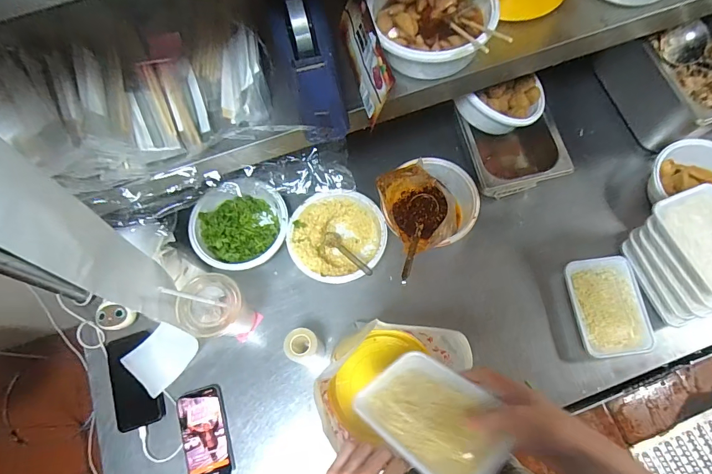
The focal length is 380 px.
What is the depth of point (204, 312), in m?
0.569
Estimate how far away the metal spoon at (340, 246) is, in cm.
66.4
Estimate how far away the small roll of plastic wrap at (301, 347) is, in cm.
61.5
